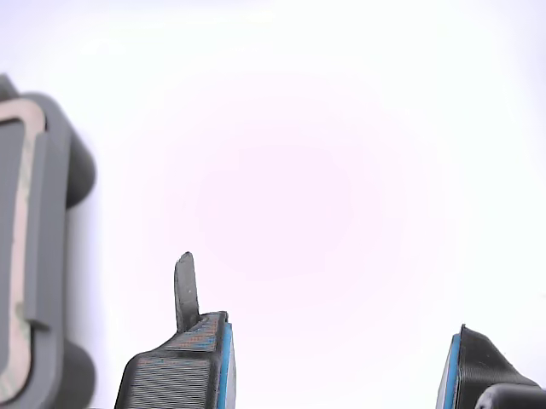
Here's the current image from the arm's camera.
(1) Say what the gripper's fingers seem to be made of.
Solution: They seem to be made mostly of black plastic, with blue parts on their inner sides.
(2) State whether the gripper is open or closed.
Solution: Open
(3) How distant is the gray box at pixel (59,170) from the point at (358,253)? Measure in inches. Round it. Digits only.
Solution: 6
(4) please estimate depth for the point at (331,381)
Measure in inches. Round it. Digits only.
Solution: 10
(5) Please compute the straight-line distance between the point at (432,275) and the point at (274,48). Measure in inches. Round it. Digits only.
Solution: 6
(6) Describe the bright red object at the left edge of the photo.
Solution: The object at the left edge is grey, not bright red, with a pale pinkish-beige strip on it.
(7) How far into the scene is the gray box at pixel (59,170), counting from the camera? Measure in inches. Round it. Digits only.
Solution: 10
